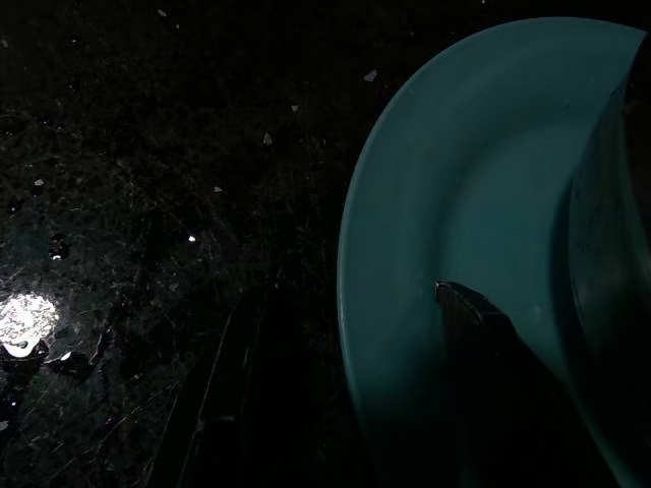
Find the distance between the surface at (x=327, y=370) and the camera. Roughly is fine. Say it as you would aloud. one hundred thirteen millimetres
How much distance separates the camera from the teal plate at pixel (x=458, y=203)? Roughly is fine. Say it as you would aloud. one hundred twenty-five millimetres
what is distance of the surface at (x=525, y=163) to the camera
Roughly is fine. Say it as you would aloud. one hundred thirty-seven millimetres
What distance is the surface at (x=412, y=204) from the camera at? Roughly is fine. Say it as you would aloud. one hundred thirty-two millimetres
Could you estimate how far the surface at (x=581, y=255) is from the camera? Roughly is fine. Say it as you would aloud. one hundred two millimetres
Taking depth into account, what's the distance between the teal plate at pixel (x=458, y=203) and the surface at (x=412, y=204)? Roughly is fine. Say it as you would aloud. fourteen millimetres
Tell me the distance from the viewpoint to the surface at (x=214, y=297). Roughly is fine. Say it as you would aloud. one hundred fifteen millimetres
